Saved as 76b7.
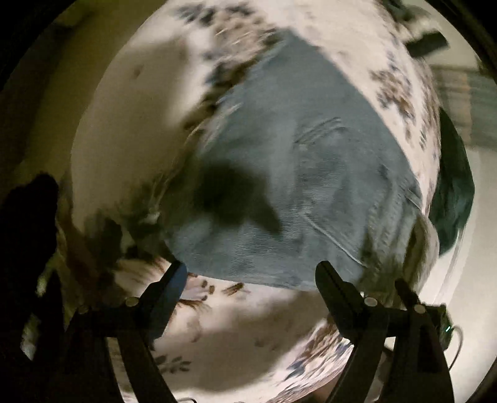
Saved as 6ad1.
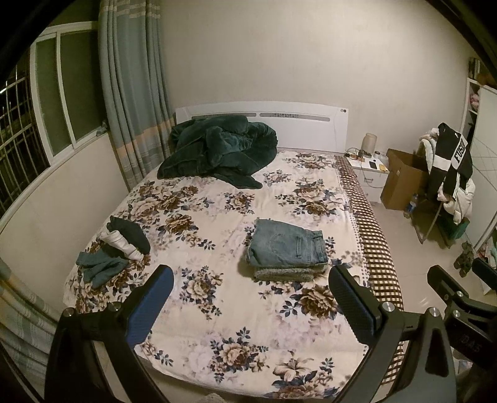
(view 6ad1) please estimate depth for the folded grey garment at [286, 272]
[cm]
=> 71.7 centimeters
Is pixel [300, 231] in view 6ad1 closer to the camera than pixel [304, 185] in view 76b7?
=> no
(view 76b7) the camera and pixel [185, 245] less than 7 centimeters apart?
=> no
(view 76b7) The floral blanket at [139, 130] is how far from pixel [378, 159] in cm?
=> 29.7 centimeters
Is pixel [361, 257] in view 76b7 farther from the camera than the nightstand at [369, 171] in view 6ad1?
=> no
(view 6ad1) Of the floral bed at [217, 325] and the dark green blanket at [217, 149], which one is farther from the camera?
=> the dark green blanket
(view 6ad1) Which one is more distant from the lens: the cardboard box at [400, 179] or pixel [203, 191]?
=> the cardboard box at [400, 179]
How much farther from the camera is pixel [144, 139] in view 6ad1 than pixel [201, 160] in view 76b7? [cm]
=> 143.7 centimeters
